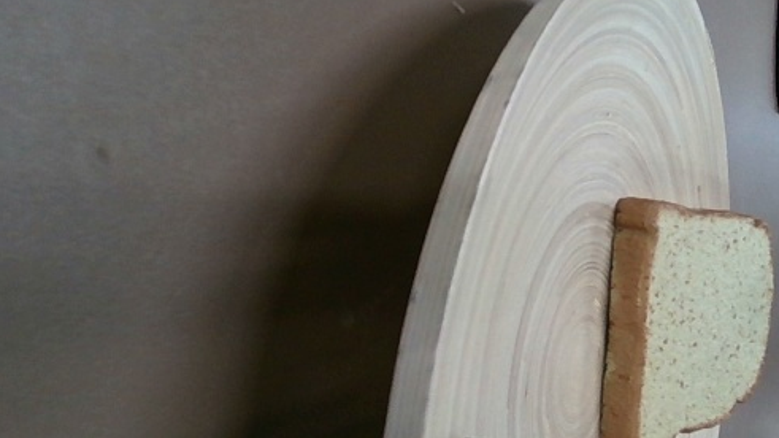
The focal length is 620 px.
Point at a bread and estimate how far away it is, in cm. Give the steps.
Pixel: (689, 268)
Edges: (681, 431), (696, 209)
Size in the image = √((696 − 681)² + (431 − 209)²) = 223 px
Physical size ≈ 10.0 cm
Depth = focal length × physical size / size in the image = 620 × 10.0 / 223 = 27.8 cm
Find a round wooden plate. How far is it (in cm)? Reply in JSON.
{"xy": [597, 110], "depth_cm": 21.5}
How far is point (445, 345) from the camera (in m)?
0.114
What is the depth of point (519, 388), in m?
0.201
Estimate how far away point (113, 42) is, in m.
0.108
